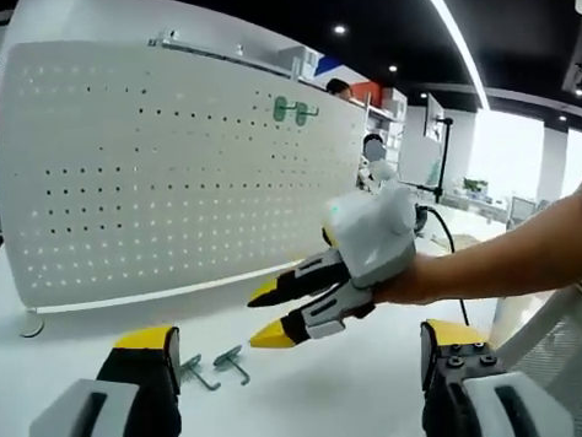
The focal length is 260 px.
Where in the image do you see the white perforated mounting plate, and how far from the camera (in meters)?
(167,176), 0.333 meters

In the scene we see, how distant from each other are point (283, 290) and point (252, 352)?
0.107 meters

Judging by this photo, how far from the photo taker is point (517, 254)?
0.179m

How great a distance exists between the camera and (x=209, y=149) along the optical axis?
14.28 inches

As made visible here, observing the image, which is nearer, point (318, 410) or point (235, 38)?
point (318, 410)

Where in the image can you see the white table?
(302, 433)

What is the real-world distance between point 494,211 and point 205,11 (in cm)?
430.4

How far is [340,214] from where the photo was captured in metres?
0.207

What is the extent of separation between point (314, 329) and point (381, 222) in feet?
0.365

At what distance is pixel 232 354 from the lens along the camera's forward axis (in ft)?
0.932

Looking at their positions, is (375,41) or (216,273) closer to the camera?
(216,273)

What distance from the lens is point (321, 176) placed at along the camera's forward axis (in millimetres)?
543

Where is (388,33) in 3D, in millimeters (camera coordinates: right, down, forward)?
(1389, -2621, 2819)

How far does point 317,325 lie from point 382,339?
193 mm

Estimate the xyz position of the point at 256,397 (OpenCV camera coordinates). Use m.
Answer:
(-0.039, 0.194, 0.232)

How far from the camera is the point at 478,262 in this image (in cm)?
20.3

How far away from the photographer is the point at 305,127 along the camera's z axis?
473 mm

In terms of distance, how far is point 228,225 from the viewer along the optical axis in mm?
427

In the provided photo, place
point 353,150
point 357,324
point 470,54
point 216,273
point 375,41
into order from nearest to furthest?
point 357,324 < point 216,273 < point 353,150 < point 470,54 < point 375,41
